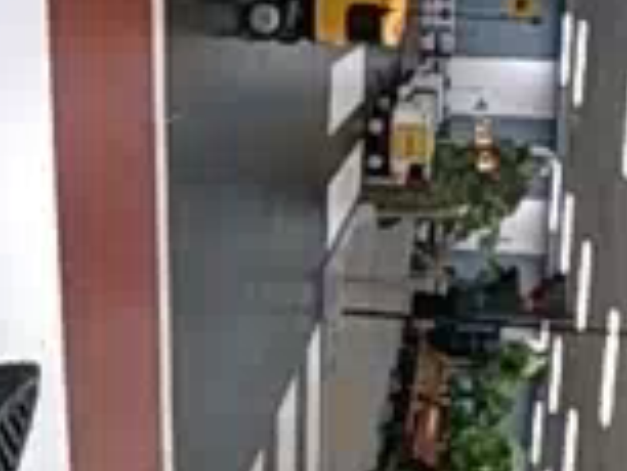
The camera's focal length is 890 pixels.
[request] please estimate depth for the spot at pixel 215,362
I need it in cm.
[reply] 415 centimetres
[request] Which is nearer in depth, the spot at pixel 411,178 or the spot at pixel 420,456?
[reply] the spot at pixel 411,178
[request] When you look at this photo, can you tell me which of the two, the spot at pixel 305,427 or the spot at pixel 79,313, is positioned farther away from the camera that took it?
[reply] the spot at pixel 305,427
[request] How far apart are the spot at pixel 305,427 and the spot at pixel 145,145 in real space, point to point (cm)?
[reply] 371 centimetres
